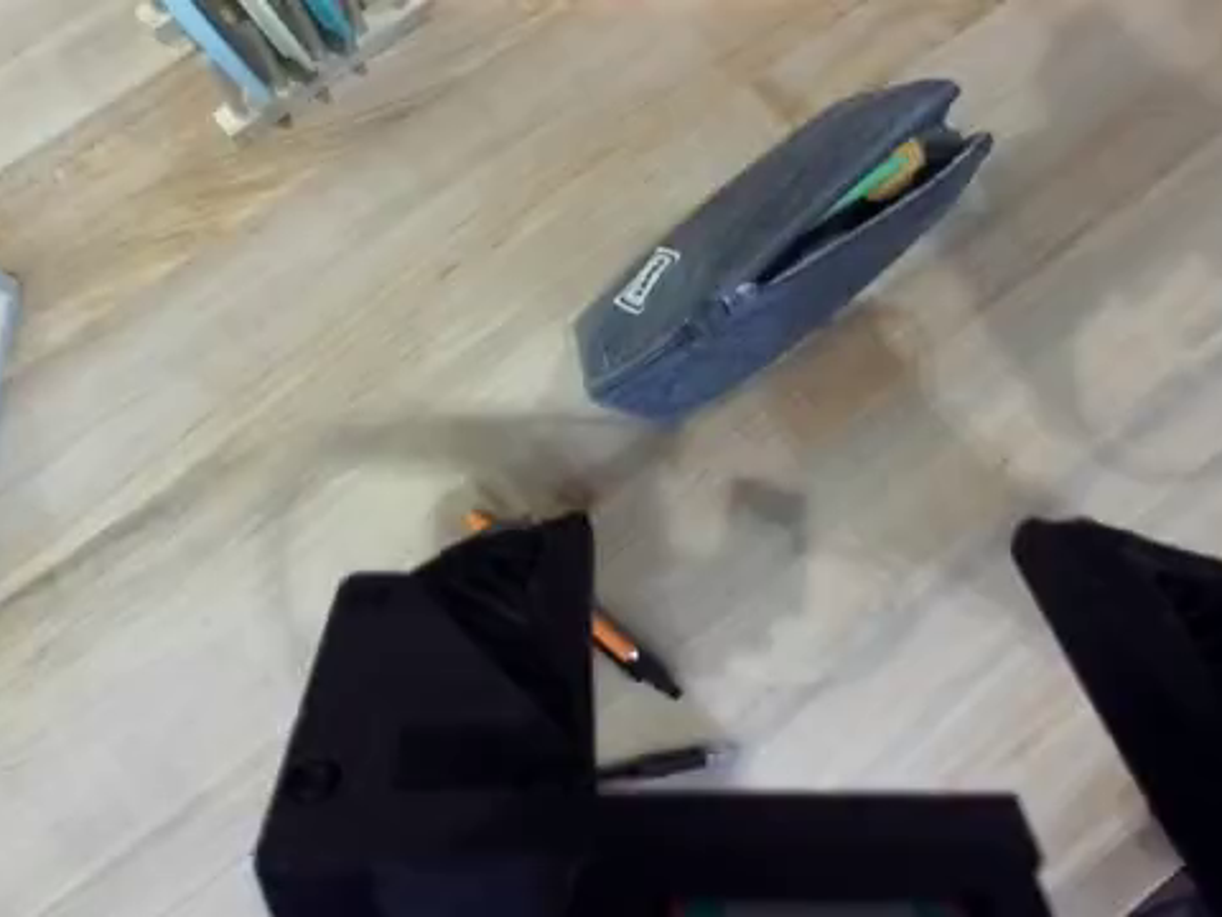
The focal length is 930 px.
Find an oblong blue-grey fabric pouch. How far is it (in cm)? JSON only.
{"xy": [770, 258], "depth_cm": 41.7}
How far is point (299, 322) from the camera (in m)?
0.489
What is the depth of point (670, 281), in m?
0.442
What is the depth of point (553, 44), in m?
0.510
